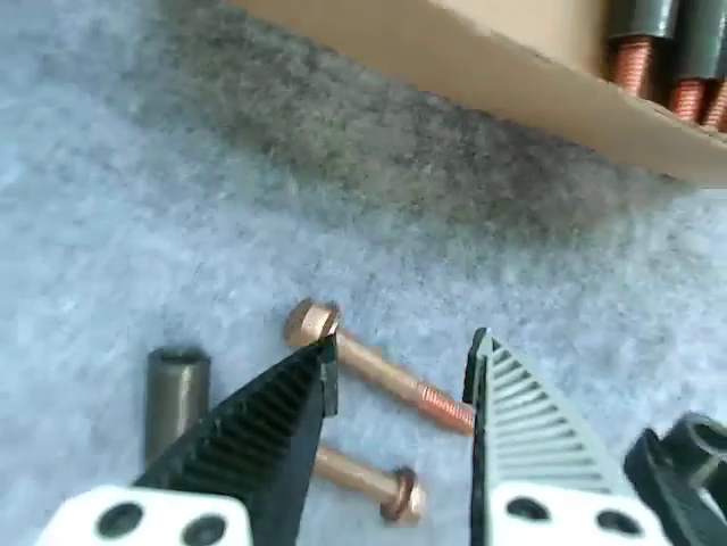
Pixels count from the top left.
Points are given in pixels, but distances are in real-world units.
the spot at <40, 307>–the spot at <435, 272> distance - 0.11 m
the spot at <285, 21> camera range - 0.13 m
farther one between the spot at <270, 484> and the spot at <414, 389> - the spot at <414, 389>
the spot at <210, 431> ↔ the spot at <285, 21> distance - 0.10 m
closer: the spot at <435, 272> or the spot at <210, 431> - the spot at <210, 431>
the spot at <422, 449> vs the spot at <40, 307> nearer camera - the spot at <40, 307>
